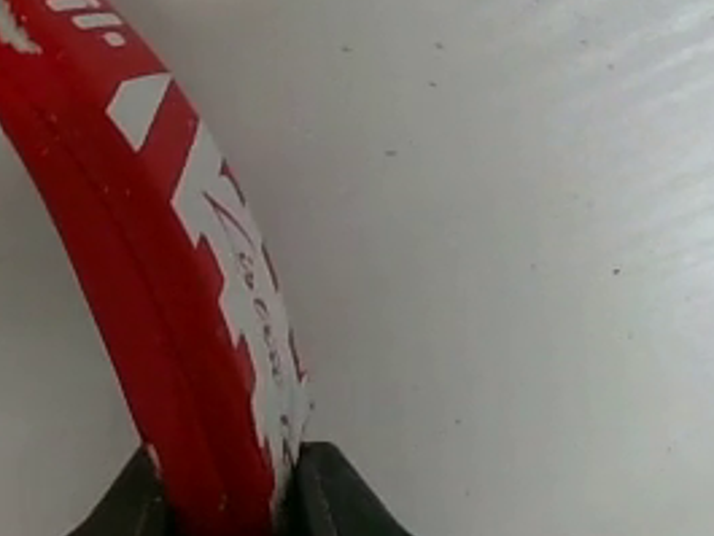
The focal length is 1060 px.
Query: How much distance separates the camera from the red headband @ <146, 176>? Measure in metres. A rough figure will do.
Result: 0.11
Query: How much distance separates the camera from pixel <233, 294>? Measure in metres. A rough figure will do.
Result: 0.12
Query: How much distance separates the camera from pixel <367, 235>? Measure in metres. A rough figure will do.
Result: 0.16
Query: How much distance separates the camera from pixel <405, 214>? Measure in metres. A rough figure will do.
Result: 0.16
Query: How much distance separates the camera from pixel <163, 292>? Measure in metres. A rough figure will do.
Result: 0.11
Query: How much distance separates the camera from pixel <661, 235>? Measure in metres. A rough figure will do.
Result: 0.16
